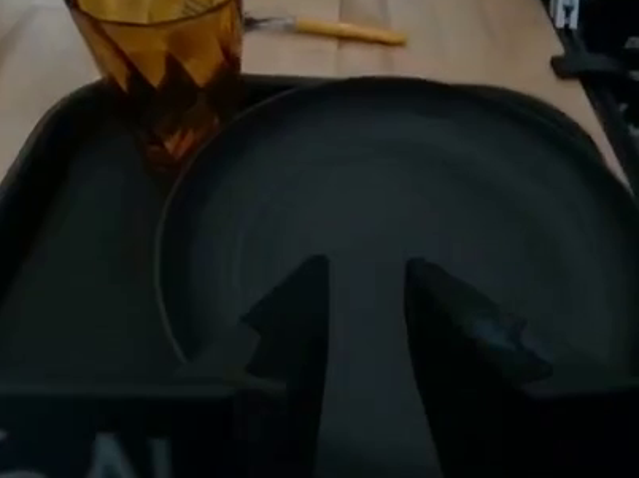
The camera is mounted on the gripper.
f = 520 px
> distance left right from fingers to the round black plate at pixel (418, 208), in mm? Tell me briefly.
About 43 mm right.
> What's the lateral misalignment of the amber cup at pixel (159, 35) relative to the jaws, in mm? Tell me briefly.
I'd say 88 mm left.
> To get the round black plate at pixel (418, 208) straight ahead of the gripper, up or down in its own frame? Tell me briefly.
Move the gripper down.
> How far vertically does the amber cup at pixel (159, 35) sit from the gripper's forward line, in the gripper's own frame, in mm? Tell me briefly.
Go 45 mm up.
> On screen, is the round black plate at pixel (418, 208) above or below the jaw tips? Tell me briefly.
In the photo, the round black plate at pixel (418, 208) is above the jaw tips.
